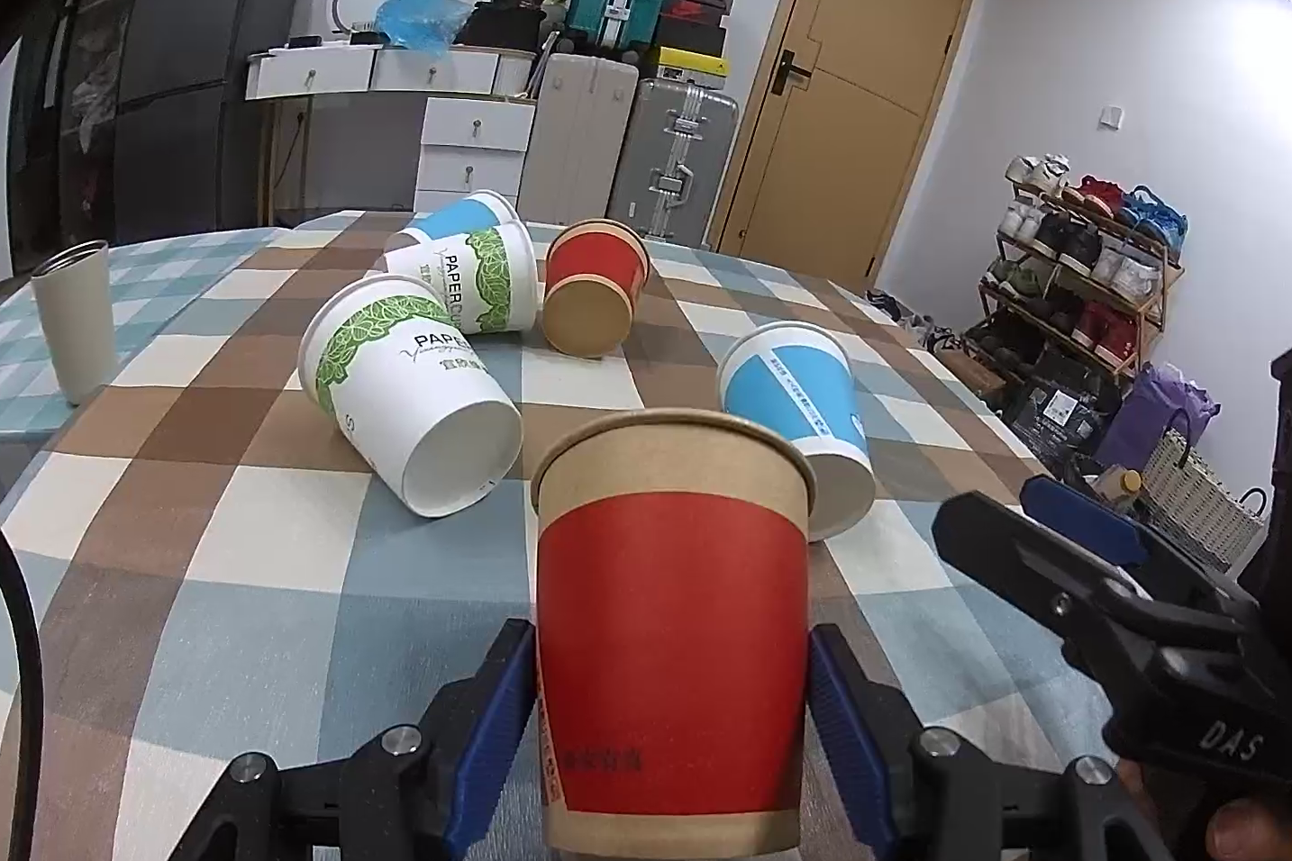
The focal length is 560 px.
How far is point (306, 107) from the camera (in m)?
1.36
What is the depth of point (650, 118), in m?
1.50
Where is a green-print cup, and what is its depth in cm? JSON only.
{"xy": [384, 359], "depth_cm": 17.2}
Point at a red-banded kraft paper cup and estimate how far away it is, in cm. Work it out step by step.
Pixel: (669, 518)
Edges: (538, 634), (807, 634)
Span in the image = 807 - 538 = 269 px
True span ≈ 5.7 cm
Depth = focal length * true span / span in the image = 560 * 5.7 / 269 = 11.9 cm
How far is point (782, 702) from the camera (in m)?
0.10
